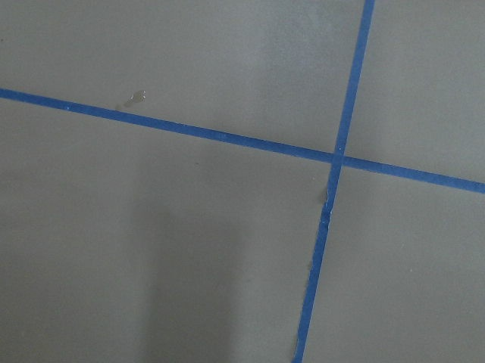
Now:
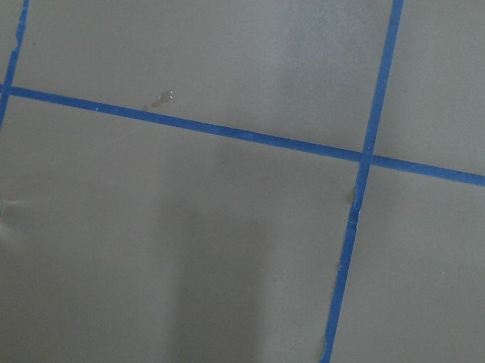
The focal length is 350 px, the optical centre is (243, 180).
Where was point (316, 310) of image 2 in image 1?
[289, 309]
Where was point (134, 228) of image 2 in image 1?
[106, 229]
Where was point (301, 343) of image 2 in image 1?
[275, 342]
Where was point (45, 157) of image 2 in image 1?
[13, 157]
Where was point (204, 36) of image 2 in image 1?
[178, 36]
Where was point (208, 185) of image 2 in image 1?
[182, 186]
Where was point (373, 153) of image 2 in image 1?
[345, 154]
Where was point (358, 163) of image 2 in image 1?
[329, 164]
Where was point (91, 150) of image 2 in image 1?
[61, 150]
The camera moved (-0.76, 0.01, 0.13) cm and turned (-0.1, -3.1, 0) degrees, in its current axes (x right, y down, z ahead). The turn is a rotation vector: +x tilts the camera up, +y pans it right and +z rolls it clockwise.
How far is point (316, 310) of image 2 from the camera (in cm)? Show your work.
Same point in image 1: (289, 309)
Lens distortion: small
Corrected for the turn = (289, 309) rotated by (0.1, 3.1, 0) degrees = (308, 309)
Shift in x = 308 - 316 = -8 px, too small to triangulate
Depth by eye ≈ 34.4 cm
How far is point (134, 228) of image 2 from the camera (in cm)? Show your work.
Same point in image 1: (106, 229)
Lens distortion: small
Corrected for the turn = (106, 229) rotated by (0.1, 3.1, 0) degrees = (127, 227)
Shift in x = 127 - 134 = -7 px, too small to triangulate
Depth by eye ≈ 36.9 cm
